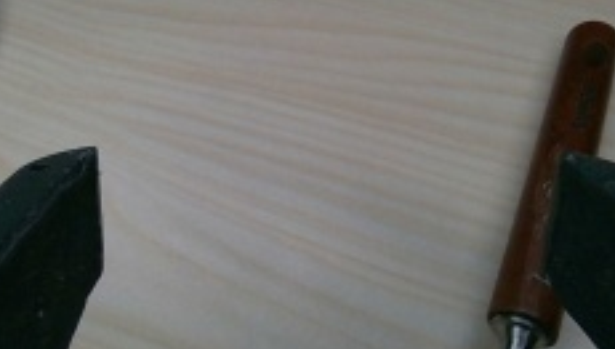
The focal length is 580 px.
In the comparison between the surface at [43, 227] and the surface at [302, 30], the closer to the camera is the surface at [43, 227].
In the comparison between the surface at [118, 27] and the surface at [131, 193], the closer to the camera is the surface at [131, 193].
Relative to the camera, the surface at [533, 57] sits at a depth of 8.7 inches.
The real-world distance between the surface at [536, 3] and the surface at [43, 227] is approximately 8.8 inches.
